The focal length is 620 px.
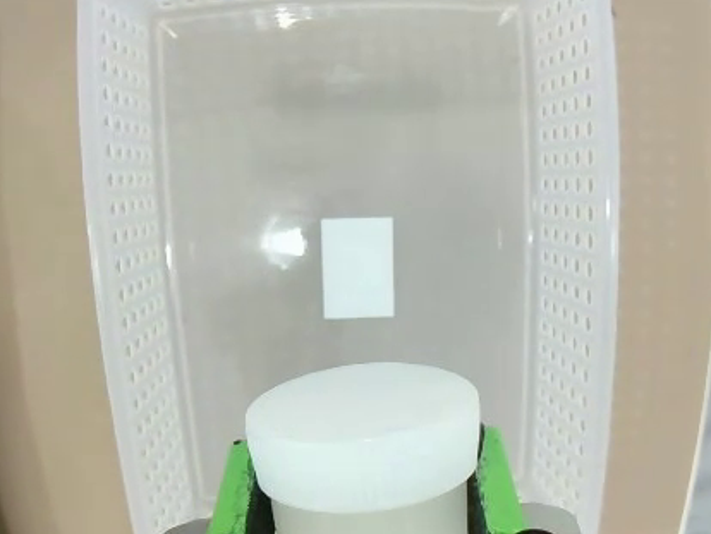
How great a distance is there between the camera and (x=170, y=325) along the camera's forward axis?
0.309 metres

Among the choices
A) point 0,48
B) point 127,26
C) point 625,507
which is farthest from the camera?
point 625,507

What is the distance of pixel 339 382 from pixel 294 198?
174 millimetres

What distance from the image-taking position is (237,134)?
30.3 cm

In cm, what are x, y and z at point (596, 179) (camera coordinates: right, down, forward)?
(10.1, -3.9, 25.0)

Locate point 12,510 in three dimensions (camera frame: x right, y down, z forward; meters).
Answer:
(-0.211, 0.144, 0.321)

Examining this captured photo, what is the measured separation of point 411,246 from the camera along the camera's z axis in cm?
31.6

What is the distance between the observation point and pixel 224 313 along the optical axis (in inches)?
12.36

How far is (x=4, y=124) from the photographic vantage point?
0.960 feet

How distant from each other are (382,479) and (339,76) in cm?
23.2

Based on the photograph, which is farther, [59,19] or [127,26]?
[59,19]

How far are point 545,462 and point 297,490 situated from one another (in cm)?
23.2

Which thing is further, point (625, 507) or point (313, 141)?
point (625, 507)

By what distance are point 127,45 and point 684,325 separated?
0.333 metres

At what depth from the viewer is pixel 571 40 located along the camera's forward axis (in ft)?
0.848

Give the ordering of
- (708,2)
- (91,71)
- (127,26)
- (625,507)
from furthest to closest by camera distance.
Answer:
(625,507) > (708,2) > (127,26) > (91,71)

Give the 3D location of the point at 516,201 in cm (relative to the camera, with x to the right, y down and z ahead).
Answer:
(8.3, -3.5, 31.7)

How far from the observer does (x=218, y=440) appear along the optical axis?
322mm

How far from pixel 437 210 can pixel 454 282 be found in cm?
3.8

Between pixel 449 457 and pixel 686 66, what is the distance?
0.302 metres

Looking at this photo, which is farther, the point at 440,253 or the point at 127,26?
the point at 440,253

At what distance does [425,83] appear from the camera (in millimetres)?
306

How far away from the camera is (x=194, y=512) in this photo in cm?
31.4
